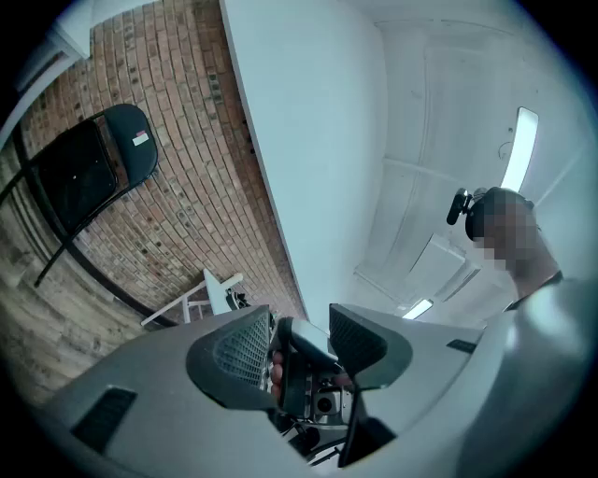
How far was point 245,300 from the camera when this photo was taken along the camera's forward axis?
1.121 meters

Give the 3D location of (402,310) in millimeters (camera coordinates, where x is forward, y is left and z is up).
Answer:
(2213, -2077, -1459)

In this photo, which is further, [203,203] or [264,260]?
[264,260]

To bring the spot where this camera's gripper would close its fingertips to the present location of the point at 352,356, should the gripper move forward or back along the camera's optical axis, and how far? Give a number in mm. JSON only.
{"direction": "back", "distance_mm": 32}

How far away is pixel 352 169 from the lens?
124.0 cm

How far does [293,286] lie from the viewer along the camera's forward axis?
182.0 cm

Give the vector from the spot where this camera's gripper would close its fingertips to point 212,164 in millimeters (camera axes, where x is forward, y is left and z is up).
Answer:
(583, 488, 465)

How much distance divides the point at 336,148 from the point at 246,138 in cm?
69.6

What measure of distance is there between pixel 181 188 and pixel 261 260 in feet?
2.791

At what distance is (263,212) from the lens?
1.059 meters

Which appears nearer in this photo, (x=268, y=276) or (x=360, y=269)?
(x=268, y=276)

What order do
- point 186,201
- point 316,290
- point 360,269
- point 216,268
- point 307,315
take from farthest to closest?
point 360,269, point 307,315, point 316,290, point 216,268, point 186,201

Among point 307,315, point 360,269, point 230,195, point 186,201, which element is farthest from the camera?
point 360,269

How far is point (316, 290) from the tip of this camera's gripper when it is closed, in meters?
2.064

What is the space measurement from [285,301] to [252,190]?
1.556 metres

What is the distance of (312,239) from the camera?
1.362m

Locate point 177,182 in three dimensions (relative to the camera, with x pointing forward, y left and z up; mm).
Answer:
(613, 652, 296)

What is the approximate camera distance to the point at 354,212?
1.625 meters

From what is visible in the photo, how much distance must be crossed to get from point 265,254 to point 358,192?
1196 millimetres

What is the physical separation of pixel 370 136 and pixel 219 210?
1.548 meters

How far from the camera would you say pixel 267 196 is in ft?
3.319

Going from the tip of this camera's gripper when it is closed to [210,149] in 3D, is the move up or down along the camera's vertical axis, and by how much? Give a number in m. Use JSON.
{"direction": "up", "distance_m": 0.537}

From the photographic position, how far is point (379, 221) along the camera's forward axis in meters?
2.034

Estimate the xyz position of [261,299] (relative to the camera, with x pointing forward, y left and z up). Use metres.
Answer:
(1.527, 0.405, -0.726)

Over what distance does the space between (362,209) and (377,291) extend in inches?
73.99

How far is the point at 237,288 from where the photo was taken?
124.2 centimetres

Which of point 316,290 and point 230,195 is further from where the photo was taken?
point 316,290
